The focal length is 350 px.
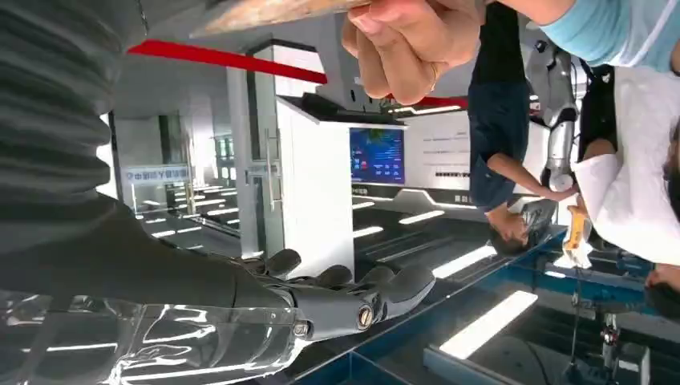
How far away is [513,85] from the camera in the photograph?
1.488 meters

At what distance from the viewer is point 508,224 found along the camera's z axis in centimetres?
154.6

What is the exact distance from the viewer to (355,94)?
1.238 m

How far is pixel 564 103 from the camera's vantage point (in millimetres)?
1217

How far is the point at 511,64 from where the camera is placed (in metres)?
1.477

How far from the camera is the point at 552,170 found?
4.046ft

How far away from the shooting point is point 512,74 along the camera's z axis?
148.4 cm
